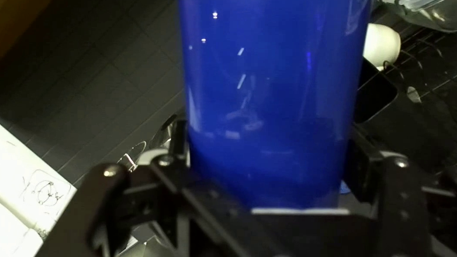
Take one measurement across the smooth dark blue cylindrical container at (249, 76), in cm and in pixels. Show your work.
Physical size: about 6.4 cm
Endpoints: (185, 76), (358, 76)
Apparent size = 358 - 185 = 173 px
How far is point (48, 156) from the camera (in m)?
0.736
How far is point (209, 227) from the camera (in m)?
0.082
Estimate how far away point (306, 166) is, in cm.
11.8
